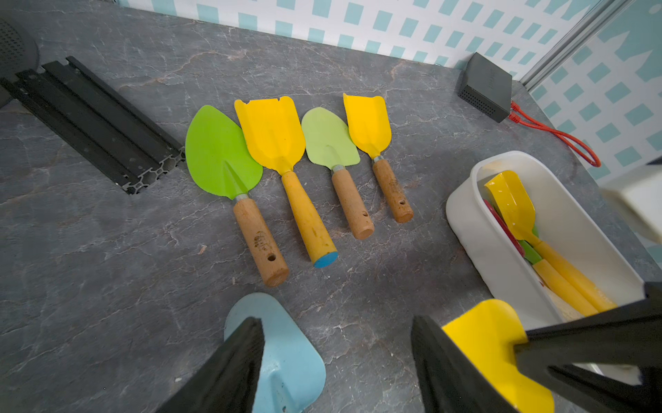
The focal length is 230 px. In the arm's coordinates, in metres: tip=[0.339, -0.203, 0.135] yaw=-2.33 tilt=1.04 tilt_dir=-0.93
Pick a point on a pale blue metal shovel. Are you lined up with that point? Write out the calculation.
Pale blue metal shovel: at (293, 372)
Going straight down, the gripper lands at: (294, 340)
Gap right in the picture: about 0.002 m
Gap up in the picture: about -0.021 m
Picture right, in the arm's axes = (cos(yaw), sin(yaw)) = (cos(-2.33), sin(-2.33)) = (-0.688, -0.725)
Picture up, in the arm's axes = (-sin(yaw), cos(yaw)) = (0.725, -0.688)
Move = gap right * picture right + gap up * picture up = 0.002 * (-0.688, -0.725) + (-0.021) * (0.725, -0.688) = (-0.017, 0.013) m
Target = tip + move = (0.339, -0.203) + (-0.017, 0.013) = (0.322, -0.190) m
Distance to move = sqrt((-0.017)^2 + 0.013^2) = 0.021 m
Lined up (within 0.02 m)? 0.021 >= 0.02, so no
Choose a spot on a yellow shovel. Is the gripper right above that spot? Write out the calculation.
Yellow shovel: at (267, 116)
Going straight down, the gripper lands at: (294, 340)
Gap right in the picture: about -0.054 m
Gap up in the picture: about 0.220 m
Picture right, in the arm's axes = (cos(yaw), sin(yaw)) = (cos(-2.33), sin(-2.33)) = (-0.688, -0.725)
Picture up, in the arm's axes = (-sin(yaw), cos(yaw)) = (0.725, -0.688)
Move = gap right * picture right + gap up * picture up = -0.054 * (-0.688, -0.725) + 0.220 * (0.725, -0.688) = (0.197, -0.112) m
Target = tip + move = (0.339, -0.203) + (0.197, -0.112) = (0.536, -0.315) m
Distance to move = sqrt(0.197^2 + (-0.112)^2) = 0.227 m
Lined up (within 0.02 m)? 0.227 >= 0.02, so no
